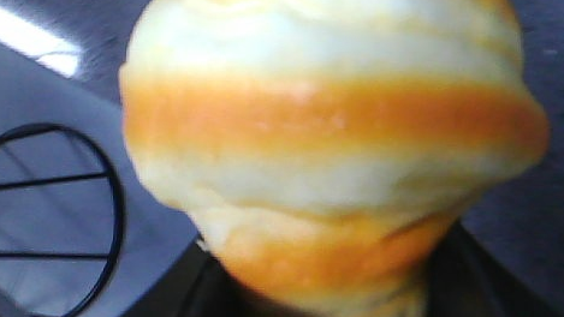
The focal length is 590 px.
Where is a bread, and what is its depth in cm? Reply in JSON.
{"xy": [326, 97], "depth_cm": 7.5}
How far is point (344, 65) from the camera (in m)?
0.076
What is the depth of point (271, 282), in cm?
8.7
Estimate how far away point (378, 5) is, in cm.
7.9
